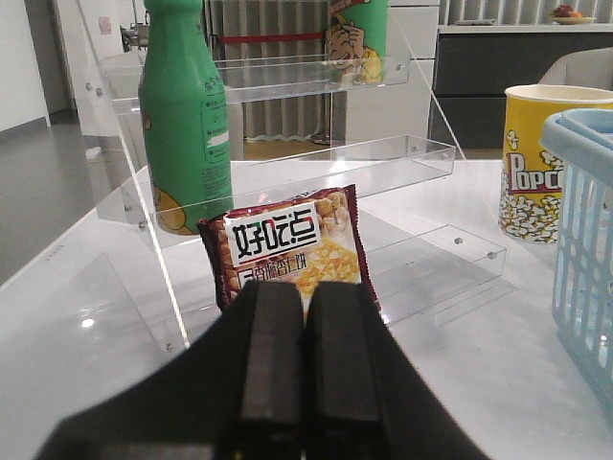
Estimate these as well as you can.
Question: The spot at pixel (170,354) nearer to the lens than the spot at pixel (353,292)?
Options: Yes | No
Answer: No

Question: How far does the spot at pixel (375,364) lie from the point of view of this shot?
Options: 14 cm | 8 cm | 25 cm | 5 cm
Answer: 8 cm

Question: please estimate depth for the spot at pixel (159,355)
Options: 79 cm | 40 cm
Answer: 40 cm

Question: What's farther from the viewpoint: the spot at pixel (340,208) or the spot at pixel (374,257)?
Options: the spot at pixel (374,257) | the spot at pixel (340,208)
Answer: the spot at pixel (374,257)

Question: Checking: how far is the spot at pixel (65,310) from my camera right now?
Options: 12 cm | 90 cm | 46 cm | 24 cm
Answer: 46 cm

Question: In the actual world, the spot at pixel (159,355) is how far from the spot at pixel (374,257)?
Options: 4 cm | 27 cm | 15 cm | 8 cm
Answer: 27 cm

